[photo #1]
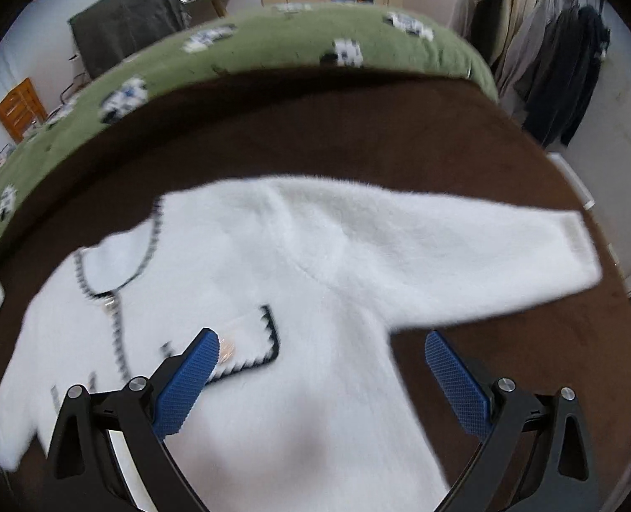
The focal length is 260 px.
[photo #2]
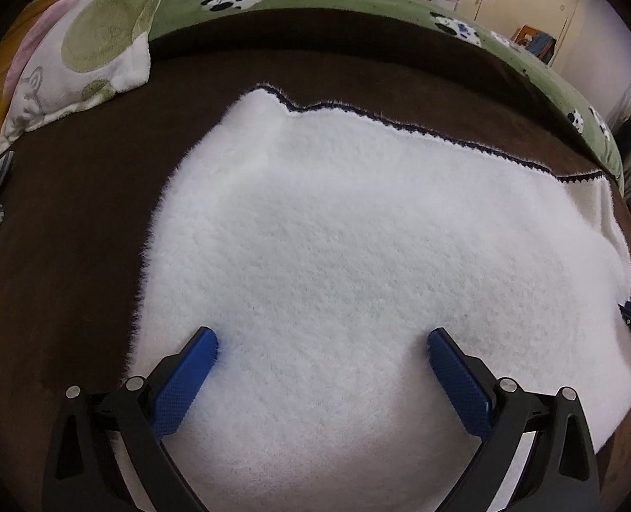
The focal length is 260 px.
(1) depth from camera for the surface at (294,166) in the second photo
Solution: About 15.9 cm
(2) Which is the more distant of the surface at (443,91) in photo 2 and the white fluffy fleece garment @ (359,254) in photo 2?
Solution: The surface at (443,91) in photo 2
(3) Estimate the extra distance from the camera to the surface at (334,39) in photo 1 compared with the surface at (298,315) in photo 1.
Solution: About 11.6 cm
